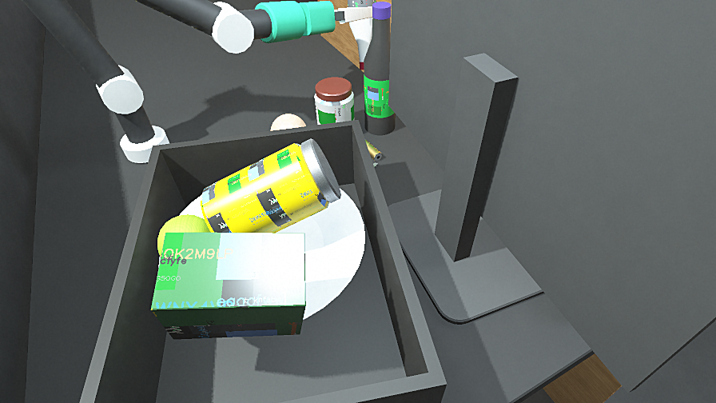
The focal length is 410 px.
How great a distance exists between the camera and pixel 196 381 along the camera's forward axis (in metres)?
0.462

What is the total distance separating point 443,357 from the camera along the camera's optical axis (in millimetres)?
477

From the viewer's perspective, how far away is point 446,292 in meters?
0.528

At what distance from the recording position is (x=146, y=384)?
432mm

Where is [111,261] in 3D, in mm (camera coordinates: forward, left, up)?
(590, 356, -87)

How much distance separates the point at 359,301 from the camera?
0.530 meters

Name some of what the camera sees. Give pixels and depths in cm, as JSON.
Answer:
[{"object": "box", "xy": [231, 285], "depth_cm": 33.8}, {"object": "monitor", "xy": [565, 165], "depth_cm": 35.5}, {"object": "jar", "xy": [272, 192], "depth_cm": 43.5}, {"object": "bottle", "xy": [378, 73], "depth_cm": 70.3}]

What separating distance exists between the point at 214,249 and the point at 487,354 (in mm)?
333

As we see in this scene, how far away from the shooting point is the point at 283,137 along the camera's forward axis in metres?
0.603

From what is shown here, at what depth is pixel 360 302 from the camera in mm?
529

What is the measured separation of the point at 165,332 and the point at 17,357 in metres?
0.189

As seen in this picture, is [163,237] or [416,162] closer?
[163,237]

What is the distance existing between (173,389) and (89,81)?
841 millimetres

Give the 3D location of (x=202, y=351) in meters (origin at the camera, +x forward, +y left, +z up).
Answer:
(0.487, 0.185, -0.179)

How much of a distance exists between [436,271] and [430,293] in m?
0.036

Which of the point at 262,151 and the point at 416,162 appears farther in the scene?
the point at 416,162

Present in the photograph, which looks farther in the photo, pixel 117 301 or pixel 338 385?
pixel 338 385

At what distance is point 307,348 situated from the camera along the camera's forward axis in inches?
19.16
